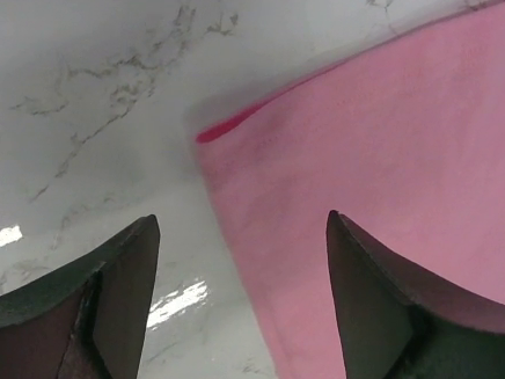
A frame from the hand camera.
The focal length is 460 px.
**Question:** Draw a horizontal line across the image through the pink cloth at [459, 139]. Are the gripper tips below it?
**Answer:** yes

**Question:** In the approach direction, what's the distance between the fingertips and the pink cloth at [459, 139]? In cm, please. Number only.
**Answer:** 6.9

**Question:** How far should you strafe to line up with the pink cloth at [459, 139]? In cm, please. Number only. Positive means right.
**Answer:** 10.5

